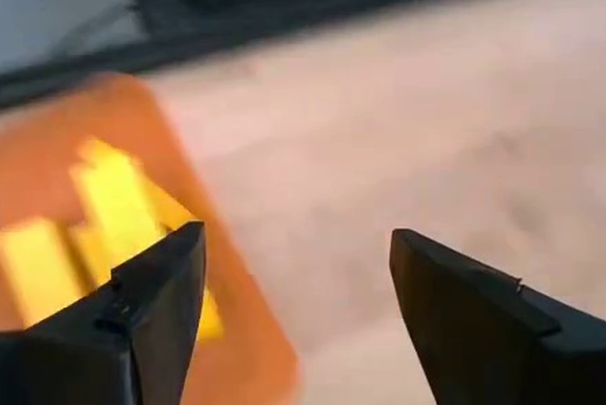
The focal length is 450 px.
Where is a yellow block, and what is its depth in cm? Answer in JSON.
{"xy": [28, 243], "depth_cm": 23.6}
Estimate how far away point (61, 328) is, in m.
0.060
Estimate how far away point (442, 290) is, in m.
0.083
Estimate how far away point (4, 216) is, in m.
0.268
